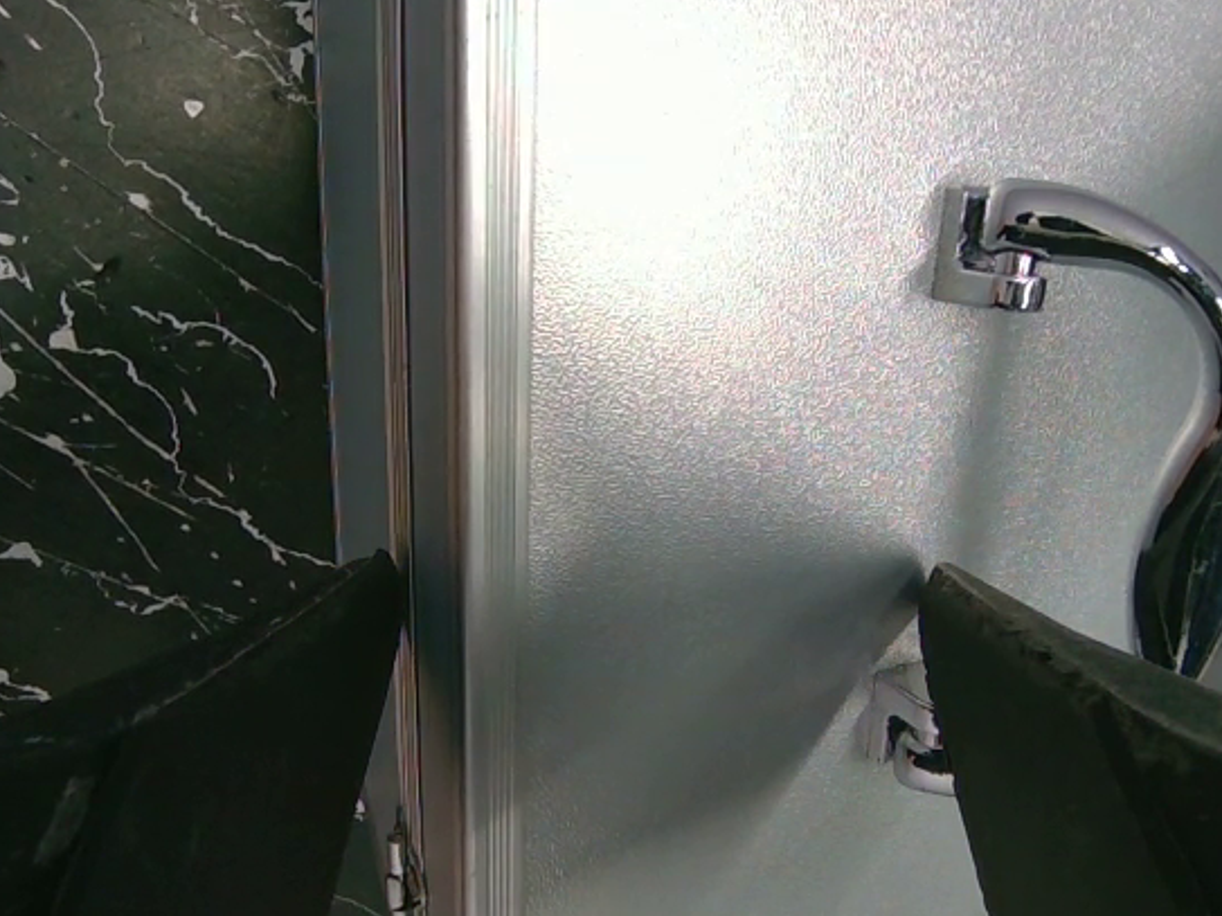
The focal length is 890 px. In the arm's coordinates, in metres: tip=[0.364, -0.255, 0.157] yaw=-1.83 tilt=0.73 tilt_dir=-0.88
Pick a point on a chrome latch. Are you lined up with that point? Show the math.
Chrome latch: pixel (899, 721)
Spot straight below the gripper: (654, 579)
Gap right in the picture ≈ 0.037 m
Gap up in the picture ≈ -0.025 m
Picture right, in the arm's axes = (cos(yaw), sin(yaw)) = (cos(-1.83), sin(-1.83)) = (-0.256, -0.967)
Picture up, in the arm's axes = (-sin(yaw), cos(yaw)) = (0.967, -0.256)
Move = gap right × picture right + gap up × picture up = 0.037 × (-0.256, -0.967) + (-0.025) × (0.967, -0.256) = (-0.034, -0.029) m
Target = tip + move = (0.364, -0.255) + (-0.034, -0.029) = (0.330, -0.284) m
Length of the move = √((-0.034)² + (-0.029)²) = 0.045 m
Lined up (within 0.02 m)? 0.045 ≥ 0.02, so no
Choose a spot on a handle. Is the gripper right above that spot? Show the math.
Handle: pixel (1020, 226)
Spot straight below the gripper: (654, 579)
Gap right in the picture ≈ 0.050 m
Gap up in the picture ≈ 0.058 m
Picture right, in the arm's axes = (cos(yaw), sin(yaw)) = (cos(-1.83), sin(-1.83)) = (-0.256, -0.967)
Picture up, in the arm's axes = (-sin(yaw), cos(yaw)) = (0.967, -0.256)
Move = gap right × picture right + gap up × picture up = 0.050 × (-0.256, -0.967) + 0.058 × (0.967, -0.256) = (0.043, -0.063) m
Target = tip + move = (0.364, -0.255) + (0.043, -0.063) = (0.407, -0.318) m
Length of the move = √(0.043² + (-0.063)²) = 0.076 m
Lined up (within 0.02 m)? 0.076 ≥ 0.02, so no
